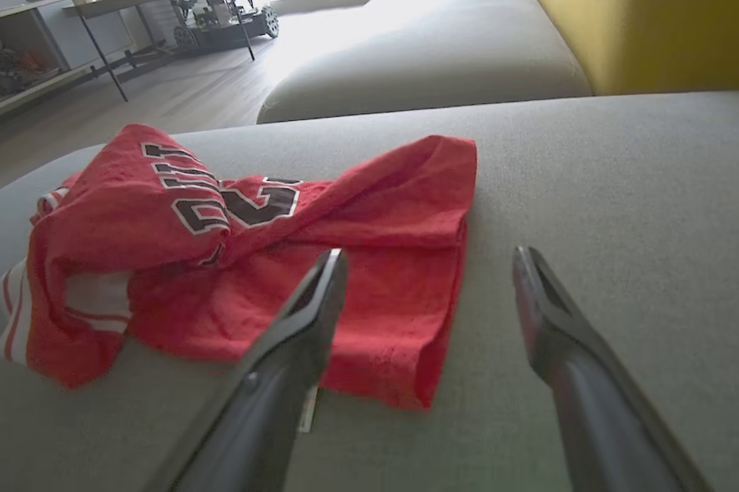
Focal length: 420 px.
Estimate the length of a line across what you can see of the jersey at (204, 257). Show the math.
Real span ≈ 22.7 cm
Endpoints: (28, 247), (462, 274)
Span in the image = √((462 − 28)² + (274 − 247)²) = 435 px
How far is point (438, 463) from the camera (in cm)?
17.3
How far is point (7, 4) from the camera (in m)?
2.148
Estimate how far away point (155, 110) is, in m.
1.826
